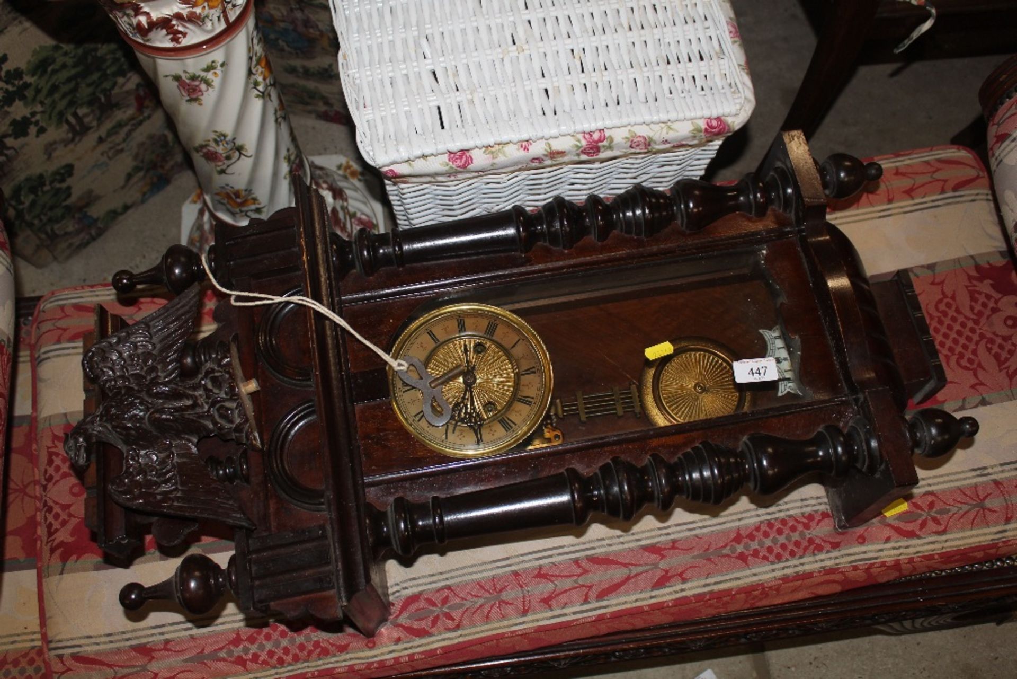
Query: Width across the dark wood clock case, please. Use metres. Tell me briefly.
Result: Roughly 0.31 m.
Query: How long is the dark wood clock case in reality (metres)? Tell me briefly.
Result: 0.84 m.
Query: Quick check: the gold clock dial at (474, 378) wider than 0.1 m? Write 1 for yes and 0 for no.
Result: 1
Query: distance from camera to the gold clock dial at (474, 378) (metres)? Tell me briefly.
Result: About 1.32 m from the camera.
